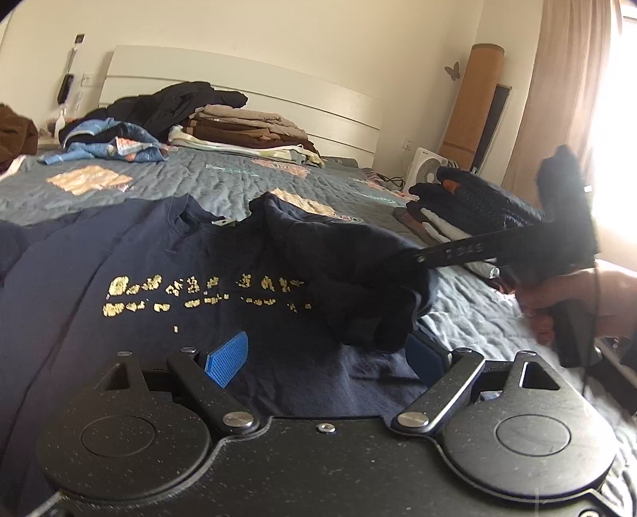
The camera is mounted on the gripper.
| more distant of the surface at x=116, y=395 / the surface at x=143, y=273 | the surface at x=143, y=273 |
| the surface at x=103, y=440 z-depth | 4.3 cm |
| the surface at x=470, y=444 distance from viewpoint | 5.0 cm |
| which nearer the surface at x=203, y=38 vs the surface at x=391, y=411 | the surface at x=391, y=411 |
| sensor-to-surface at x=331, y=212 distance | 78.1 cm |
